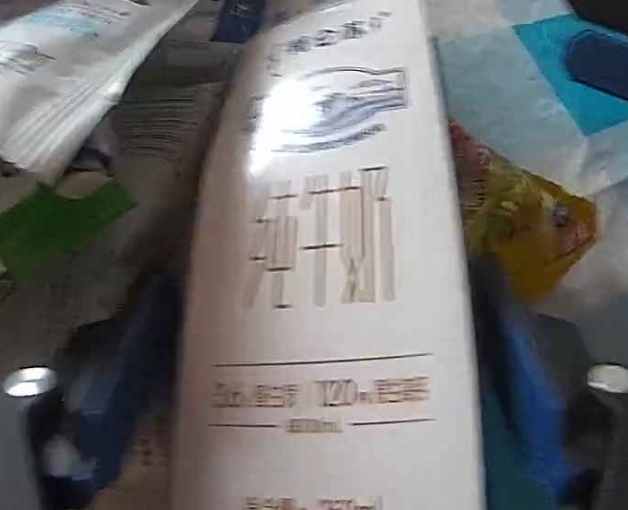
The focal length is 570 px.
Less than 2 inches between the lens and the spot at pixel (436, 331)? Write 1 for yes and 0 for no.
0
Could you estimate how far the white milk carton at (331, 260) is from the camera?
4.1 inches
What's the depth of the spot at pixel (97, 300) in this frame?
4.8 inches
Depth to the yellow snack wrapper at (523, 225), please.
5.3 inches
Now find how far the yellow snack wrapper at (523, 225) is from the white milk carton at (331, 260).
2.3 inches
Tell me how far it is between the spot at pixel (121, 436) and the spot at pixel (97, 300).
1.8 inches
